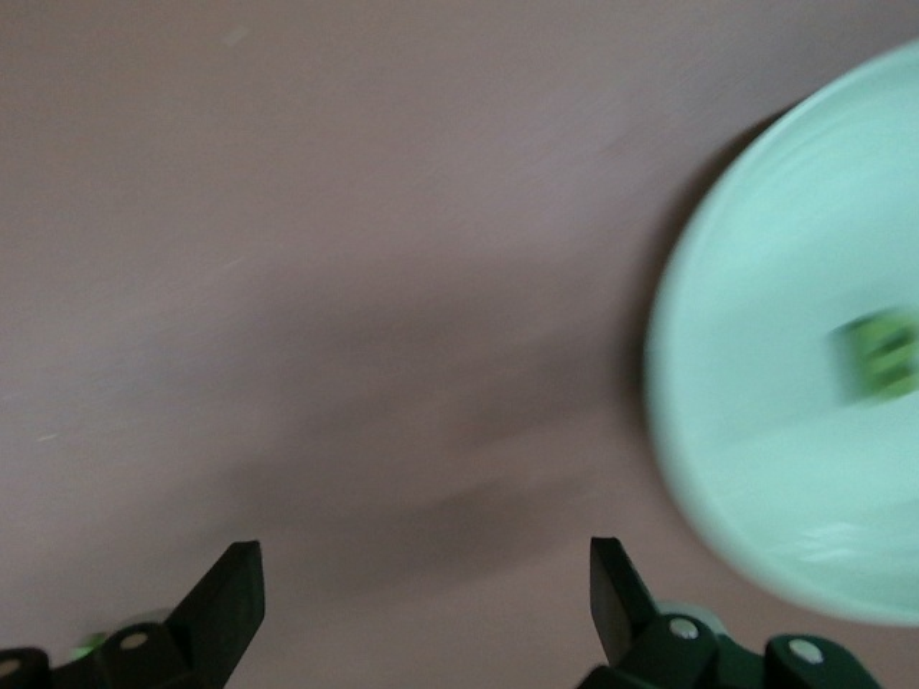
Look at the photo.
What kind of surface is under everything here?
A plain, smooth brownish-grey surface
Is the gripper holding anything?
No, its jaws are open with nothing between them.
Would the hand remain short of the spot at pixel x=879, y=352 following a 0.99 inches forward move along its axis?
Yes.
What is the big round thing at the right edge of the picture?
A pale mint-green plate
